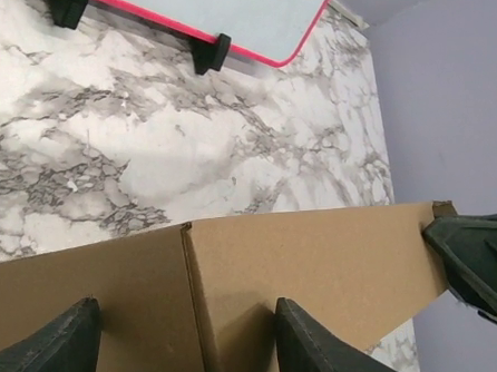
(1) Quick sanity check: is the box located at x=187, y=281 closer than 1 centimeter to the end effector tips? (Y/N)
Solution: N
